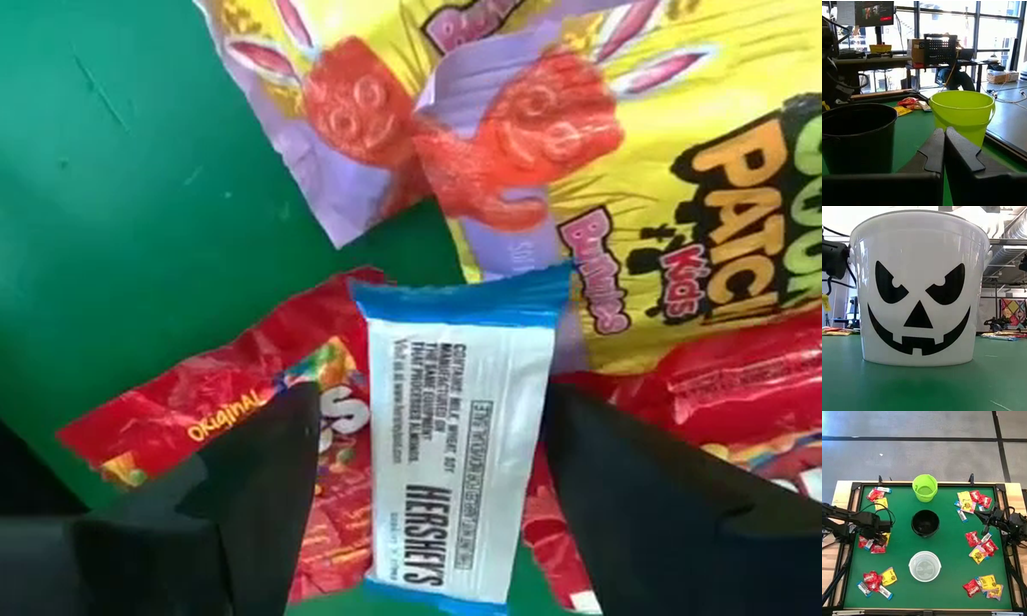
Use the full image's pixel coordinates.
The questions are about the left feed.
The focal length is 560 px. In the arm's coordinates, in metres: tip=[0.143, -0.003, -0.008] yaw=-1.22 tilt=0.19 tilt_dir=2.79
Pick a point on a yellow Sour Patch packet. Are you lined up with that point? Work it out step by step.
Yellow Sour Patch packet: pixel (762, 188)
Spot straight below the gripper: (438, 409)
Error right in the picture ≈ 0.041 m
Error up in the picture ≈ 0.049 m
Picture right, in the arm's axes = (cos(yaw), sin(yaw)) = (cos(-1.22), sin(-1.22)) = (0.344, -0.939)
Picture up, in the arm's axes = (-sin(yaw), cos(yaw)) = (0.939, 0.344)
Move = error right · picture right + error up · picture up = 0.041 · (0.344, -0.939) + 0.049 · (0.939, 0.344) = (0.060, -0.022) m
Target = tip + move = (0.143, -0.003) + (0.060, -0.022) = (0.203, -0.025) m
Distance to move = √(0.060² + (-0.022)²) = 0.064 m
Lined up (within 0.02 m)? 0.064 ≥ 0.02, so no
